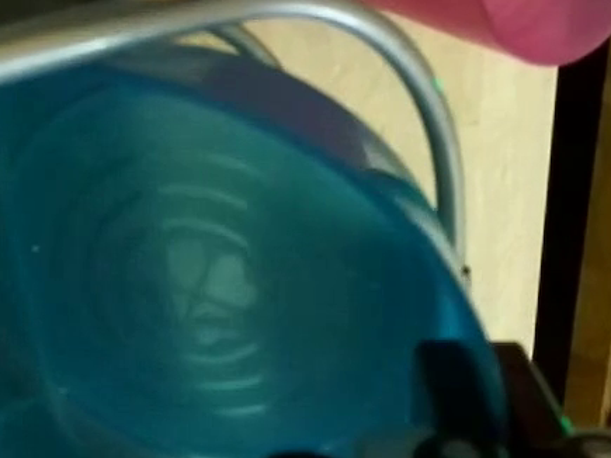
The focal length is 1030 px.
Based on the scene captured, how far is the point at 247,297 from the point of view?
7.49 inches

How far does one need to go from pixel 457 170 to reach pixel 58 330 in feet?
0.275

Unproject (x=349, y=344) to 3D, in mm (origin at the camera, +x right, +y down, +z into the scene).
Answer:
(8, 21, 187)

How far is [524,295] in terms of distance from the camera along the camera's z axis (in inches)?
16.58

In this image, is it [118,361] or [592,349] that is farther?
[592,349]

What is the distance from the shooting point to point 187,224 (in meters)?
0.186

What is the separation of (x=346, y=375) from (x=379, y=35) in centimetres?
6.5

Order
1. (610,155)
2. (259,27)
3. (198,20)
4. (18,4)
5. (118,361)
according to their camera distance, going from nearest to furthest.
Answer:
1. (198,20)
2. (118,361)
3. (18,4)
4. (259,27)
5. (610,155)

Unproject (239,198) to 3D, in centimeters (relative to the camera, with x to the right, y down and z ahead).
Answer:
(-1.2, -0.5, 18.1)

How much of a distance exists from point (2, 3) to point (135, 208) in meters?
0.075

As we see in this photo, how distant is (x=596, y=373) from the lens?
66.6cm

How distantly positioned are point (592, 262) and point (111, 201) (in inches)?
20.01

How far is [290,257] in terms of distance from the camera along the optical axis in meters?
0.184

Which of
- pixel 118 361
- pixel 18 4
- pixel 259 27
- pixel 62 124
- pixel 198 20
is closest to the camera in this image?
pixel 198 20

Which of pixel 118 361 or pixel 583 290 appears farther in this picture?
pixel 583 290

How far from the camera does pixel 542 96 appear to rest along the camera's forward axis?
39.2 cm

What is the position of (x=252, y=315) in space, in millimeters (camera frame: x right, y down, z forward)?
(-10, 16, 192)

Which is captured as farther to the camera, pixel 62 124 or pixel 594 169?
pixel 594 169

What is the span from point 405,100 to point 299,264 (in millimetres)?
170

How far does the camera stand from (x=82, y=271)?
19.5 cm

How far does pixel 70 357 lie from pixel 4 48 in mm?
100

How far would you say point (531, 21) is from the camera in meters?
0.246

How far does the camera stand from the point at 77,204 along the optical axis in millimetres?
187
